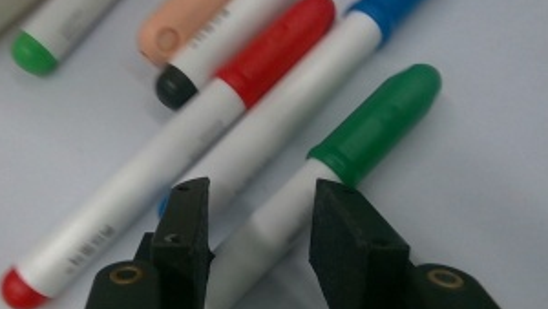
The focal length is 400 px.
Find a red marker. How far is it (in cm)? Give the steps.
Pixel: (52, 267)
Opposite edges: (155, 136), (185, 168)
Size in pixels = sqrt((185 - 155)^2 + (168 - 136)^2) = 44 px
Actual size: about 1.3 cm
Distance = focal length * actual size / size in pixels = 400 * 1.3 / 44 = 11.8 cm
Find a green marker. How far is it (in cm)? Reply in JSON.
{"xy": [358, 143], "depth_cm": 11.5}
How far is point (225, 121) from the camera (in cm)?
12.3
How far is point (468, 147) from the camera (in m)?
0.125
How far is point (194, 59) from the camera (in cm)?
12.8
